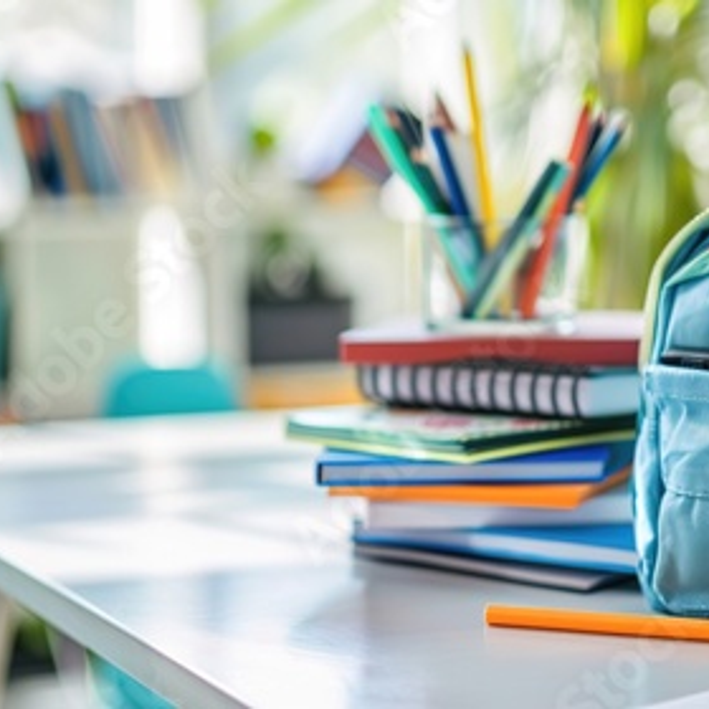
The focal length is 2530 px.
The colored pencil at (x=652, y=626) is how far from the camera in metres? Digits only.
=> 1.32
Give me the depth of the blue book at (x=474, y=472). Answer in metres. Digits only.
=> 1.48
